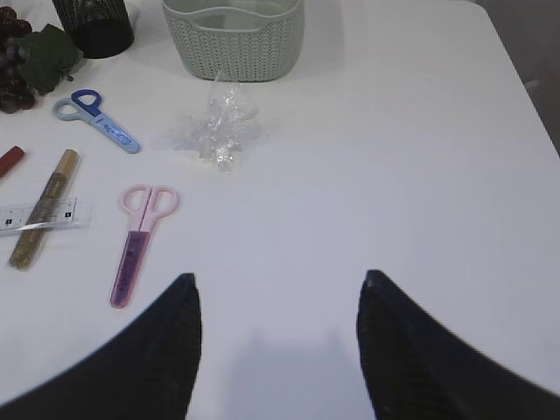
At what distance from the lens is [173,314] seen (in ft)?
0.303

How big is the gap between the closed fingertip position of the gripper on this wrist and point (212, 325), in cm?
24.0

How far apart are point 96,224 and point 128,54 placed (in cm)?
25.9

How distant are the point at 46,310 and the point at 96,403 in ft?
1.086

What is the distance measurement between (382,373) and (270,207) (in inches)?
12.42

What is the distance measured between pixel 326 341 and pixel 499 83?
0.388 metres

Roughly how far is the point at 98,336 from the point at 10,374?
0.210ft

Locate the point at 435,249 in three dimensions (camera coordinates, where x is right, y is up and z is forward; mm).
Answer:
(137, -50, 386)

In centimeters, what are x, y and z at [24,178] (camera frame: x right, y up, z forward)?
(-25.3, 1.5, 42.7)

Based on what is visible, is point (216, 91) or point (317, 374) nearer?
point (317, 374)

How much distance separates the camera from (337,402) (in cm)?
30.9

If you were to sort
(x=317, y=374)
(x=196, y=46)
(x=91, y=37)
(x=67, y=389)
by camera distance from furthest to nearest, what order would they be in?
(x=91, y=37) → (x=196, y=46) → (x=317, y=374) → (x=67, y=389)

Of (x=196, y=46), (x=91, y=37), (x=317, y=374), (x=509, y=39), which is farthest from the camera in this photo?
(x=509, y=39)

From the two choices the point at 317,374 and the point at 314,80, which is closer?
the point at 317,374

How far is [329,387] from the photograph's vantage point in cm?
31.5

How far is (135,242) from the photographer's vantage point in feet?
1.239

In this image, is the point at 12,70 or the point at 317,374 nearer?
the point at 317,374

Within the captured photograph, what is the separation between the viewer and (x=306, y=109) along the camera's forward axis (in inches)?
19.48

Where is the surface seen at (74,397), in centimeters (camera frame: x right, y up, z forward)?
(-3.1, -3.1, 6.5)

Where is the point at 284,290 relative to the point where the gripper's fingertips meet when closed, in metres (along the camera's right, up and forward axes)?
(0.004, -0.056, 0.239)

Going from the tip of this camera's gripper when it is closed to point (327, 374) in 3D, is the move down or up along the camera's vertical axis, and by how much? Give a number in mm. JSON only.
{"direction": "down", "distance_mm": 109}

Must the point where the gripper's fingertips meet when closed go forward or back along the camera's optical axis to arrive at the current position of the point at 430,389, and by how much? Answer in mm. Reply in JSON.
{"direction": "back", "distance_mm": 51}

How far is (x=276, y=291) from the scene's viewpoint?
359 mm

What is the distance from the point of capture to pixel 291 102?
50.2 centimetres

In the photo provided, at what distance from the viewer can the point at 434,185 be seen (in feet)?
1.413

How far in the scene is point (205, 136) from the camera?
46.5 centimetres

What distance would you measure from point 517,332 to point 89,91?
494 mm
